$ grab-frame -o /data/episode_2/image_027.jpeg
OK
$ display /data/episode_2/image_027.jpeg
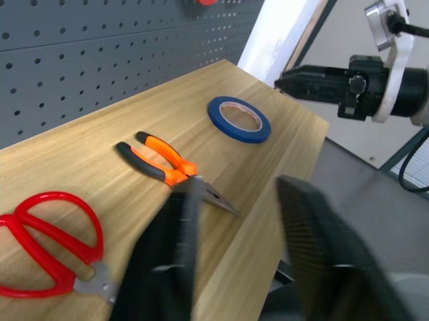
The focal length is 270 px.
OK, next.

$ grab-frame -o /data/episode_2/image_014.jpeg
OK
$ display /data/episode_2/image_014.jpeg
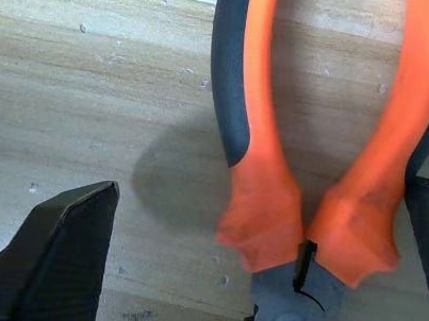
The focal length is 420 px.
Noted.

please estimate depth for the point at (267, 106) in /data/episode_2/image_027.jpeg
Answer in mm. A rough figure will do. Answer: About 548mm.
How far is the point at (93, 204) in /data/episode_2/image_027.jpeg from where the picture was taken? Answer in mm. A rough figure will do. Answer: About 252mm.
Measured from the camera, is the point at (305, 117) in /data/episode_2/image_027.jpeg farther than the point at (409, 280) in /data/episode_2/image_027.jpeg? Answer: Yes.
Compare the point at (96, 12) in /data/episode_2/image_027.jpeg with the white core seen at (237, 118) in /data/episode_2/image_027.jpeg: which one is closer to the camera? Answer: The point at (96, 12) in /data/episode_2/image_027.jpeg.
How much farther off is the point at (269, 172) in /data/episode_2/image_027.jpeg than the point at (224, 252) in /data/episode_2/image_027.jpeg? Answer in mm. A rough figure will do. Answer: About 122mm.
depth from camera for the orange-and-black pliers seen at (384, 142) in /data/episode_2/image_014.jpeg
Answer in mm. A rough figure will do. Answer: About 92mm.
